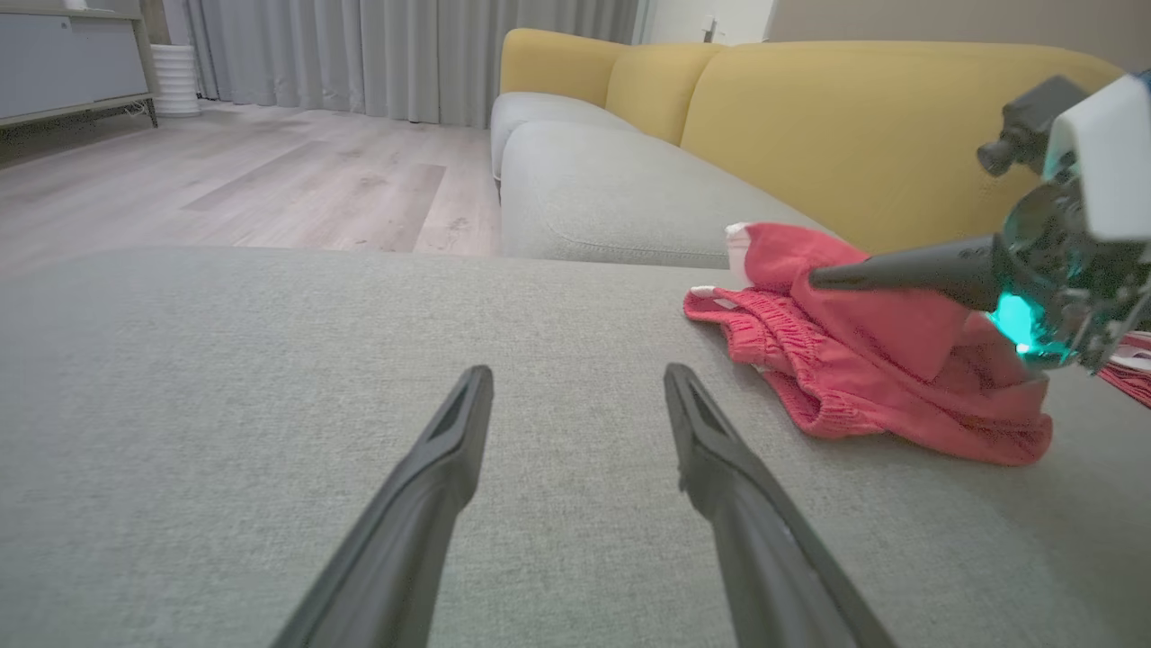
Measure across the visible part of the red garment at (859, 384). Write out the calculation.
True span ≈ 8.6 cm
Edge pixels: (832, 438), (909, 290)
Apparent span = √((909 − 832)² + (438 − 290)²) = 167 px
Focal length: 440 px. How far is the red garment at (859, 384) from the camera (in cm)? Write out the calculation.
Distance from the camera = focal length × true span / apparent span = 440 × 8.6 / 167 = 22.7 cm
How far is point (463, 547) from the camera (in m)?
0.16
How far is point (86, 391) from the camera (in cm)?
19.3
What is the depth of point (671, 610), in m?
0.15
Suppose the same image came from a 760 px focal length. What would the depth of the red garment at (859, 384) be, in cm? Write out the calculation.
Distance from the camera = focal length × true span / apparent span = 760 × 8.6 / 167 = 39.1 cm
